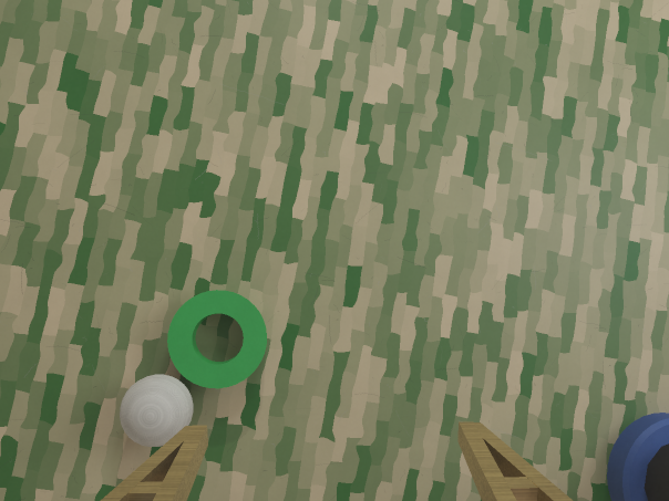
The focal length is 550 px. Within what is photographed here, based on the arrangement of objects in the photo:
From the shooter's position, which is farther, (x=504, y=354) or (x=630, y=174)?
(x=630, y=174)

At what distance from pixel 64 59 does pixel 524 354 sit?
1.241 feet

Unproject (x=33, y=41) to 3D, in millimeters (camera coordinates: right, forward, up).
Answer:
(-203, 373, 141)

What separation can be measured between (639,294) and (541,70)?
0.604 feet

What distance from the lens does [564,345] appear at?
1.303 feet

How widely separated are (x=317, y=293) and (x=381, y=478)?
13.2 centimetres

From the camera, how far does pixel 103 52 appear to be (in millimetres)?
378

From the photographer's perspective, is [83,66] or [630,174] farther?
[630,174]

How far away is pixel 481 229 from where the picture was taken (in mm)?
399

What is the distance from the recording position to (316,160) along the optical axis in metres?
0.389

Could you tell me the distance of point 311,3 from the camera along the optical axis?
402 millimetres

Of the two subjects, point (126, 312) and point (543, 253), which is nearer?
point (126, 312)

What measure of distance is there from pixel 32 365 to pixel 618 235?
41.8 cm

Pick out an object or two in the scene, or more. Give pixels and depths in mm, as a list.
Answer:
- ball (155, 409): 317 mm

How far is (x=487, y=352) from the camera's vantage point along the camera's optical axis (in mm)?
389

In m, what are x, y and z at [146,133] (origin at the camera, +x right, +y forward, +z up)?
(-0.128, 0.376, 0.080)

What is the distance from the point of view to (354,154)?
1.290 feet

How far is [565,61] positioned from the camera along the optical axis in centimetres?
42.3
